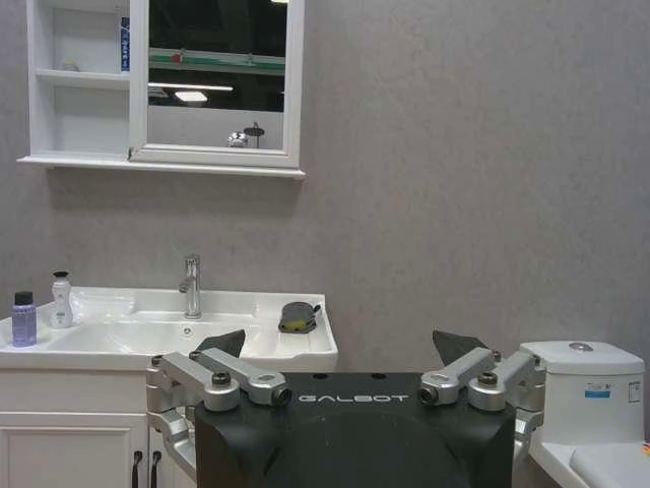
Could you estimate how far the surface at 629,258 is from the camera? No need to be exact.
1.4 m.

Range to the surface at 608,101? No need to be exact.
1.3 m.

distance from camera to the surface at 128,471? No need to be exact.
0.8 m.

Pick the farther one: the surface at 491,254 or the surface at 284,144.
The surface at 491,254.

Camera distance of the surface at 600,54? No need to be exact.
1.3 m.

